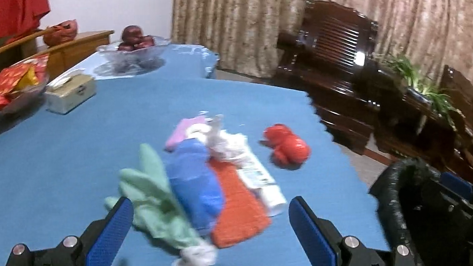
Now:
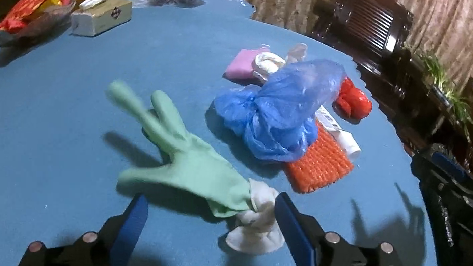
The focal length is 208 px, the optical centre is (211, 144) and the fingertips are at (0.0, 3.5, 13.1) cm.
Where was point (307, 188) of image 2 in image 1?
[223, 244]
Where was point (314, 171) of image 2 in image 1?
[229, 230]
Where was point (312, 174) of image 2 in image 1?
[227, 232]
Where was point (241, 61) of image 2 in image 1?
[178, 134]
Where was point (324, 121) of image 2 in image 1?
[251, 178]
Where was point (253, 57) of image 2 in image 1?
[186, 130]
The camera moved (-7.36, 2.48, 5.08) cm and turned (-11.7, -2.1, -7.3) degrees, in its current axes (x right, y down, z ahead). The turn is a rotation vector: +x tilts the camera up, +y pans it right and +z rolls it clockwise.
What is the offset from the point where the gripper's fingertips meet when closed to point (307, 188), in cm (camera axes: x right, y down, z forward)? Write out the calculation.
Same point in image 1: (223, 244)
Lens distortion: too large to triangulate
Depth by eye ≈ 16.1 cm
Right of the camera ≈ 8.2 cm
Down from the camera ≈ 3.7 cm
From the fingertips = (right, down, depth) − fingertips = (8.2, 3.7, 16.1) − (0.0, 3.5, 13.1) = (8.2, 0.2, 3.0) cm
Between the fingers? no
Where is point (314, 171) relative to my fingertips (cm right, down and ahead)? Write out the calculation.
Same point in image 1: (229, 230)
Lens distortion: too large to triangulate
Depth by eye ≈ 16.6 cm
Right of the camera ≈ 9.0 cm
Down from the camera ≈ 2.4 cm
From the fingertips = (right, down, depth) − fingertips = (9.0, 2.4, 16.6) − (0.0, 3.5, 13.1) = (9.0, -1.1, 3.5) cm
Between the fingers? no
